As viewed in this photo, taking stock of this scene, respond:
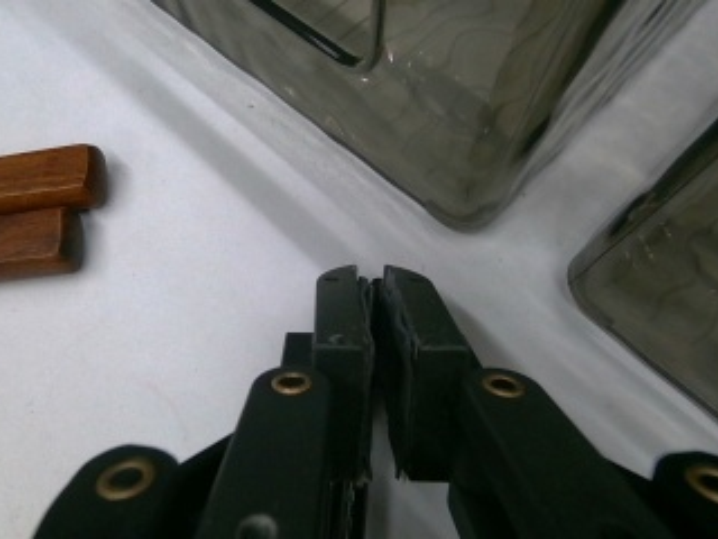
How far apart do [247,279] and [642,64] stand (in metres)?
0.122

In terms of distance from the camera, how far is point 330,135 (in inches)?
5.18

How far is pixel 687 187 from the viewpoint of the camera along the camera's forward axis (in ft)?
0.253

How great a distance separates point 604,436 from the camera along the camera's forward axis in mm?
105

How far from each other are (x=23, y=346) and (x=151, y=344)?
0.101 ft

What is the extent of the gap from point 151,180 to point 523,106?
3.69 inches

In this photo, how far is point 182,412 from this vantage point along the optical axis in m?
0.103

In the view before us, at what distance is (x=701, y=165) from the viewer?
74 millimetres

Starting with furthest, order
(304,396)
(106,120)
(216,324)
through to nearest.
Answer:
1. (106,120)
2. (216,324)
3. (304,396)

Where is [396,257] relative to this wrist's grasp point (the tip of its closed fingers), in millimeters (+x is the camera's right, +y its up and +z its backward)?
(9, 10, -7)

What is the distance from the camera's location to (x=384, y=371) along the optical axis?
86 millimetres

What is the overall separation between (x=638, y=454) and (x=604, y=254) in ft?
0.138

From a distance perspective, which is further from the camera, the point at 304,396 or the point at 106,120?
the point at 106,120

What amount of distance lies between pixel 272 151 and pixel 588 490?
10.8cm

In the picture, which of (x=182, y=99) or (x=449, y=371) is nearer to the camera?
(x=449, y=371)

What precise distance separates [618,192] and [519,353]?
0.170ft

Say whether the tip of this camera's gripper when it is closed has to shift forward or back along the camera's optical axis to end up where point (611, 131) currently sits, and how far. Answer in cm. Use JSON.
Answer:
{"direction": "forward", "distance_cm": 2.4}

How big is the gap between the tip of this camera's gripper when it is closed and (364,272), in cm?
0.7

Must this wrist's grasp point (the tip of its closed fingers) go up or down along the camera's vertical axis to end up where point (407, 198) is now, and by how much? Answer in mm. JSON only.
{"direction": "up", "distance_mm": 25}

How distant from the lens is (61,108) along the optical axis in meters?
0.137

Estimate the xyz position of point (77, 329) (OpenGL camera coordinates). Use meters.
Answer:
(-0.067, -0.014, -0.110)

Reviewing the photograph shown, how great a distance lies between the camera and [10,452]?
0.099 m

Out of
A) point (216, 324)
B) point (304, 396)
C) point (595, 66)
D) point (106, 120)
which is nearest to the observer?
point (304, 396)

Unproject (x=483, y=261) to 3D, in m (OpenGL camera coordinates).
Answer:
(0.030, 0.002, -0.120)

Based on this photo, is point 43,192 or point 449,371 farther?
point 43,192

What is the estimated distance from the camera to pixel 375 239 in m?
0.122

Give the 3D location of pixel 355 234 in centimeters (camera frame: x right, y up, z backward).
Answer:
(-0.1, 0.9, -12.2)
